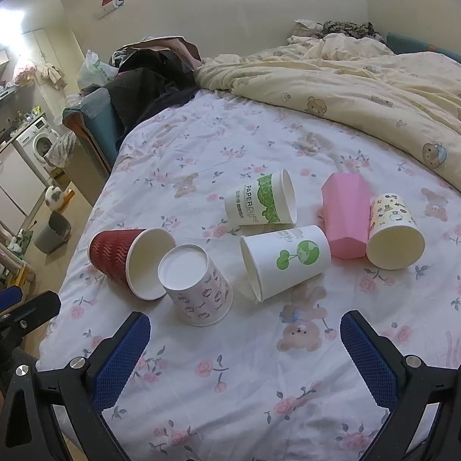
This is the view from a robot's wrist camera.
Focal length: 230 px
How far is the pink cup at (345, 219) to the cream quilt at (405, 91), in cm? 52.2 centimeters
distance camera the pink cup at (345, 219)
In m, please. 0.240 meters
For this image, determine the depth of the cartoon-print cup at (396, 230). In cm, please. 20.1 centimeters
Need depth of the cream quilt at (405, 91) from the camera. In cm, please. 39.8 centimeters
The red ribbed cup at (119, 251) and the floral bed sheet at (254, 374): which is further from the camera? the red ribbed cup
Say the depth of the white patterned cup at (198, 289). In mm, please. 207 millimeters
